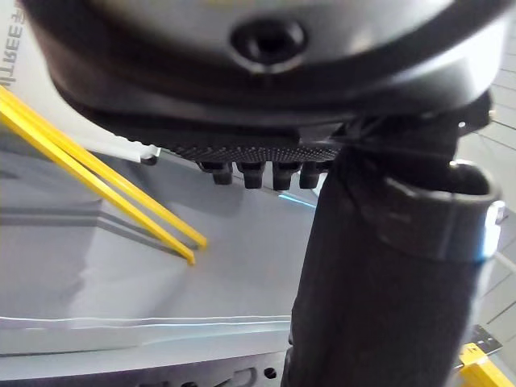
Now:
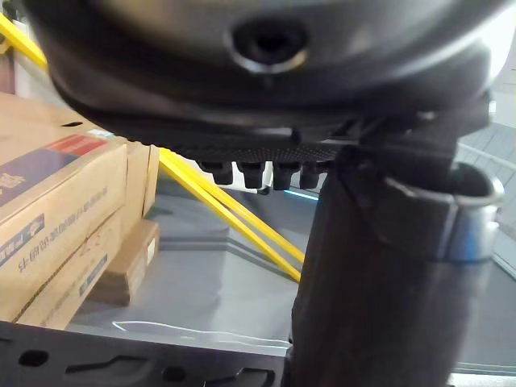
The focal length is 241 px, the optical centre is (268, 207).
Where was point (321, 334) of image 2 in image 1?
on the gripper
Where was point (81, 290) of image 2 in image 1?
out of view
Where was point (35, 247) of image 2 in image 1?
out of view
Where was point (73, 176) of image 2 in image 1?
out of view
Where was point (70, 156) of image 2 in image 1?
out of view
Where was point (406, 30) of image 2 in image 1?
moved
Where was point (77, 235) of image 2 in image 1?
out of view
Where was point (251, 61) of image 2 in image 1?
moved
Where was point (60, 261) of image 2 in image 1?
out of view
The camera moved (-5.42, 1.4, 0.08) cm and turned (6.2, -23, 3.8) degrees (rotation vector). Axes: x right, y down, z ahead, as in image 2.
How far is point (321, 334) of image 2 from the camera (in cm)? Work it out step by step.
Same point in image 1: it moves with the camera, so can't triangulate
Estimated depth ≈ 6.4 cm
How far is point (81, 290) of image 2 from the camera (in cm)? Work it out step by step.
Same point in image 1: out of view, so can't triangulate
Estimated depth ≈ 57.3 cm
